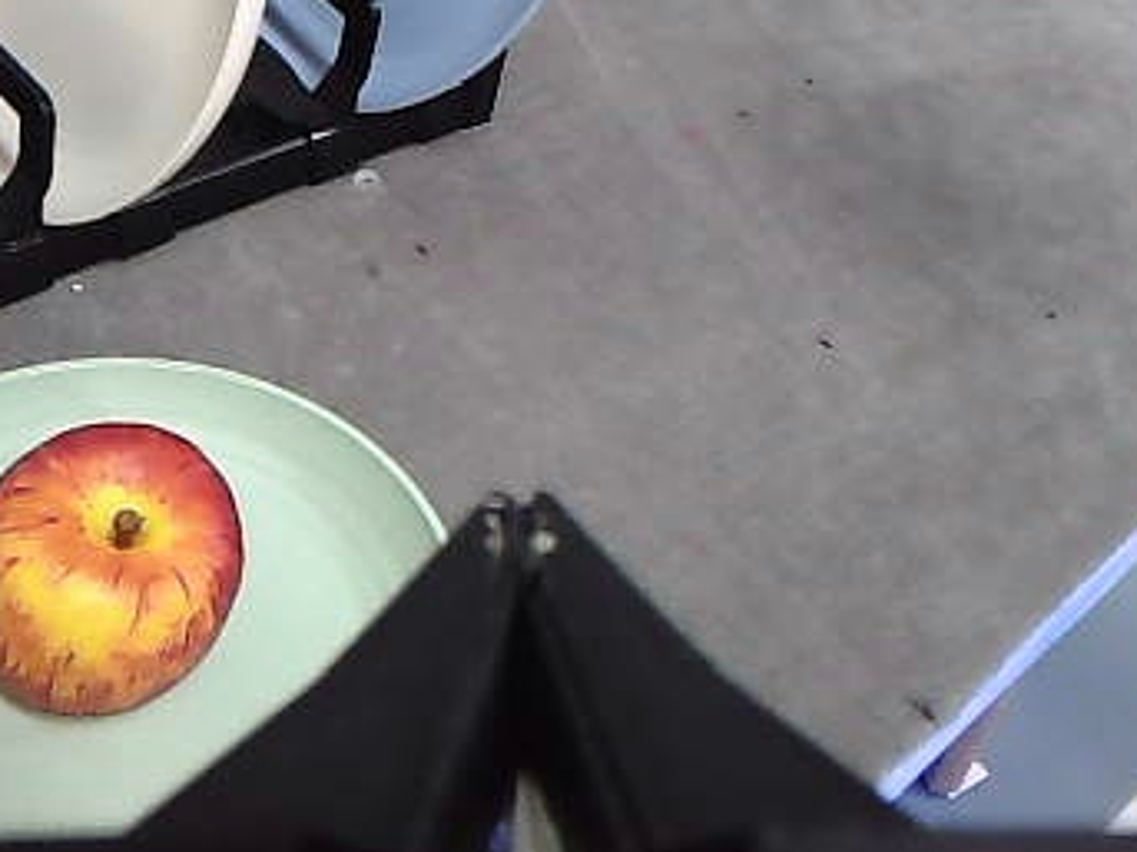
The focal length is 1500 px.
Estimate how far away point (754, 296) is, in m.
0.612
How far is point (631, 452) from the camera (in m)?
0.536
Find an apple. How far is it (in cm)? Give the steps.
Position in the image: (107, 545)
Opposite edges: (104, 426), (104, 711)
Apparent span = 711 - 426 = 285 px
True span ≈ 7.4 cm
Distance from the camera = focal length × true span / apparent span = 1500 × 7.4 / 285 = 38.9 cm
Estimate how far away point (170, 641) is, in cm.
38.9
